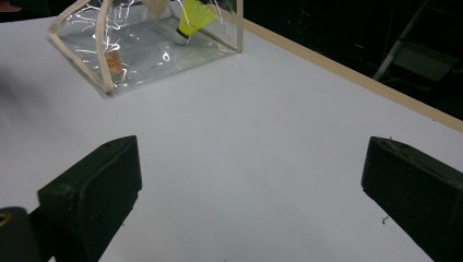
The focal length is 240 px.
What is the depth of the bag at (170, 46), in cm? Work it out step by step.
Actual span ≈ 29.8 cm
Opposite edges: (57, 46), (241, 46)
Apparent span = 241 − 57 = 184 px
Depth = focal length × actual span ÷ apparent span = 240 × 29.8 ÷ 184 = 38.9 cm
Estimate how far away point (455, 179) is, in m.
0.061
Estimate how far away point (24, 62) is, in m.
0.336
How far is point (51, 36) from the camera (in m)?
0.380
